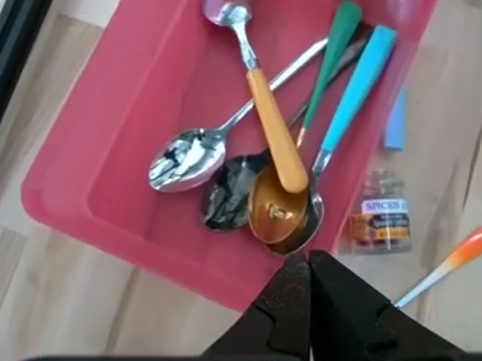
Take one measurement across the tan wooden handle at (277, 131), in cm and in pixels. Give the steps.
Real size ≈ 9.9 cm
Endpoints: (257, 69), (298, 192)
Size in pixels = √((298 − 257)² + (192 − 69)²) = 130 px
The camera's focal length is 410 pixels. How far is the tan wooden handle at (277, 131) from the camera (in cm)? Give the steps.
Depth = focal length × real size ÷ size in pixels = 410 × 9.9 ÷ 130 = 31.2 cm
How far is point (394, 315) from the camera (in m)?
0.069
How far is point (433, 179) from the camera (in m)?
0.320
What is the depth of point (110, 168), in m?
0.313
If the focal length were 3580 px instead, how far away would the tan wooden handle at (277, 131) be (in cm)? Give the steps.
Depth = focal length × real size ÷ size in pixels = 3580 × 9.9 ÷ 130 = 272.6 cm
